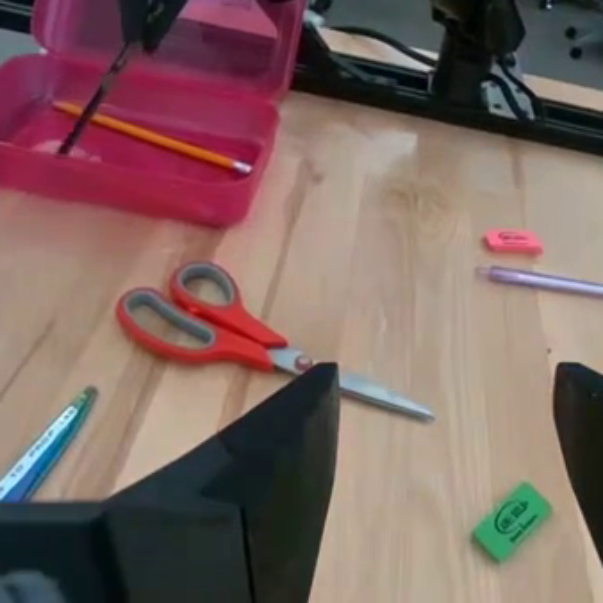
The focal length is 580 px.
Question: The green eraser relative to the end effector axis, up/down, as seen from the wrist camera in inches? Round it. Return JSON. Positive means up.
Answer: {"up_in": -6}

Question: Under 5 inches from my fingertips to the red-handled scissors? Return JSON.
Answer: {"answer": false}

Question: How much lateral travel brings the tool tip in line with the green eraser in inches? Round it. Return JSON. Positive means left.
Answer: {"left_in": -2}

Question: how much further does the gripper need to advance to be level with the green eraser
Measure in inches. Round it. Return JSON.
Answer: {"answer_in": 5}

